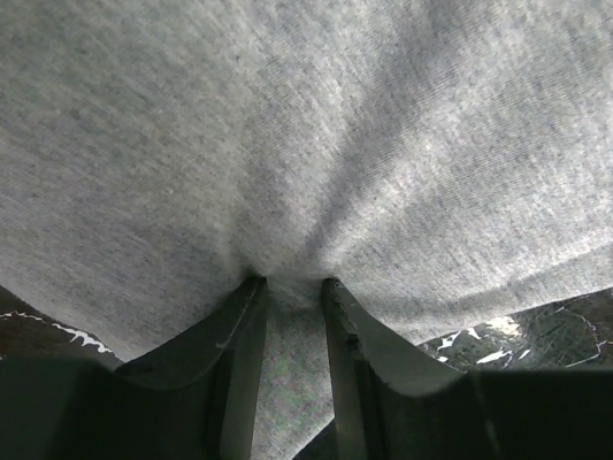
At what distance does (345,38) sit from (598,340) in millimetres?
194

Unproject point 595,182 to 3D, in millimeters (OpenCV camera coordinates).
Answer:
(76, -13, 119)

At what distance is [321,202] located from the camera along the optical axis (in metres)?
0.124

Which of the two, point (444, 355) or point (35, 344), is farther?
point (444, 355)

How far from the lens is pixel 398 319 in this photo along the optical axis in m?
0.151

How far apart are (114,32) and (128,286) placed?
72 millimetres

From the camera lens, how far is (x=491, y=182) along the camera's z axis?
0.121 meters

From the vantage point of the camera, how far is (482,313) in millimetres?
146

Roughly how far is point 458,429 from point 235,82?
9.0 cm

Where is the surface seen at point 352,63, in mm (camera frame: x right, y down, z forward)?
(11, -39, 106)

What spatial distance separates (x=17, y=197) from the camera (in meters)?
0.116

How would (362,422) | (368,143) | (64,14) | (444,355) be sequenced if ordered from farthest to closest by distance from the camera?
(444,355)
(368,143)
(64,14)
(362,422)

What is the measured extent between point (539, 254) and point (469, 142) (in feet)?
0.139

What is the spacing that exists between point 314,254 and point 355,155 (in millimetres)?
33

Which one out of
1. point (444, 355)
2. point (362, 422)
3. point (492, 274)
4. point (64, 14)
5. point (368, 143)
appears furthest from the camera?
point (444, 355)

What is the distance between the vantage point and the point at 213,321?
0.332 ft

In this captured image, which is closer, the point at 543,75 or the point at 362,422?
the point at 362,422

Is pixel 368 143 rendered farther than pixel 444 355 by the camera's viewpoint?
No

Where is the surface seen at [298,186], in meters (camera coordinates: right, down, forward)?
(-0.002, -0.012, 0.121)

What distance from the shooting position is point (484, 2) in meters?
0.099

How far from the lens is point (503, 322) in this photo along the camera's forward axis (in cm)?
19.1

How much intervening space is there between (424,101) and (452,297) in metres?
0.065

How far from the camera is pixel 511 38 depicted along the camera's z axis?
0.103 meters
